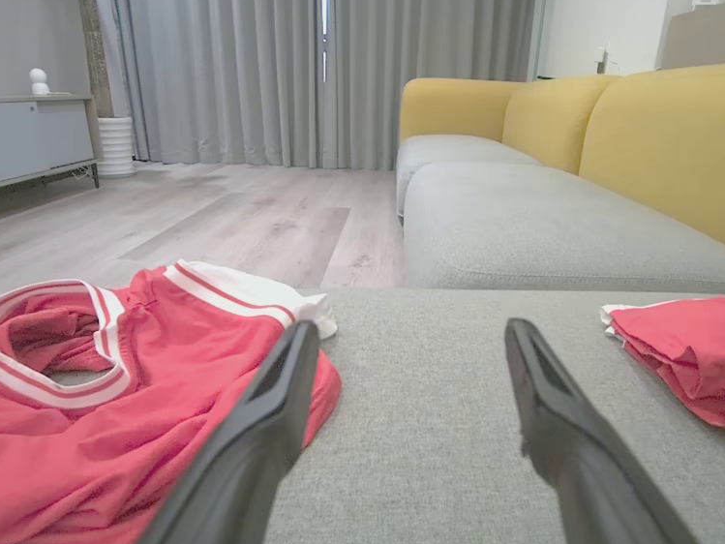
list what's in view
Red and white clothing, two gripper jaws, a yellow and grey sofa, grey curtains, a grey cabinet and a white ribbed pot.
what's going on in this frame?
A gripper's two jaws are open over a grey fabric surface with red and white clothing on it, in a living room.
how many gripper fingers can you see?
Two
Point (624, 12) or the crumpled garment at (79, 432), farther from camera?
point (624, 12)
